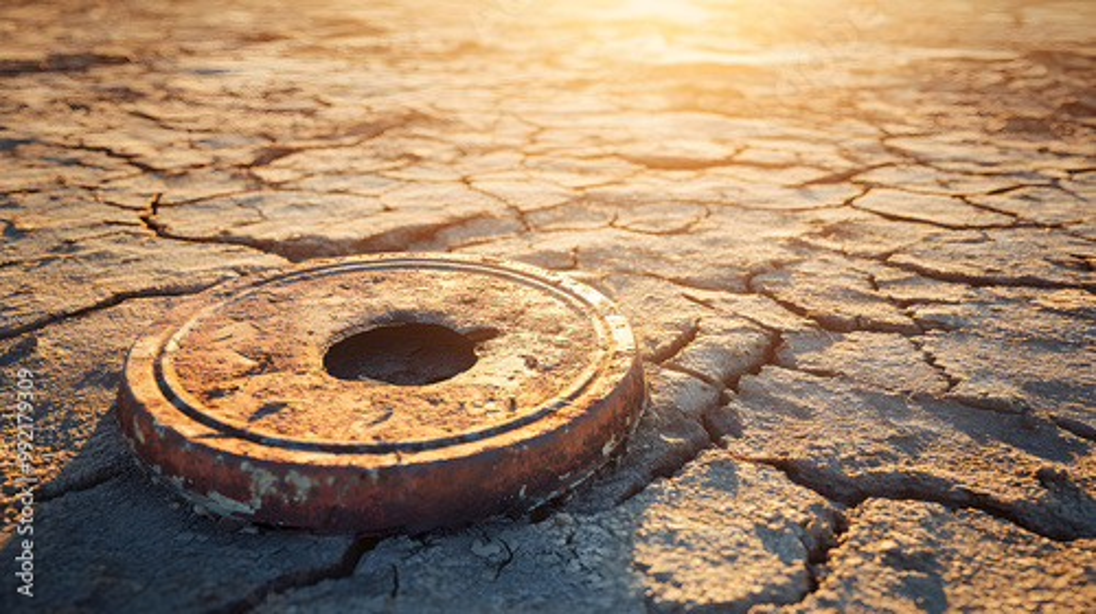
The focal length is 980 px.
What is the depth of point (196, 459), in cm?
59.6
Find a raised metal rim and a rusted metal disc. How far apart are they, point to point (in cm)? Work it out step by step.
Raised metal rim: pixel (391, 446), depth ≈ 59.6 cm
Rusted metal disc: pixel (382, 391), depth ≈ 66.1 cm
Difference in the image plane ≈ 3.2 cm
Depth difference = 66.1 - 59.6 = 6.5 cm
Straight-line distance = √(difference in the image plane² + depth difference²) = √(3.2² + 6.5²) = 7.2 cm
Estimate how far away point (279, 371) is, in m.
0.677
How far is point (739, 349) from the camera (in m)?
0.843
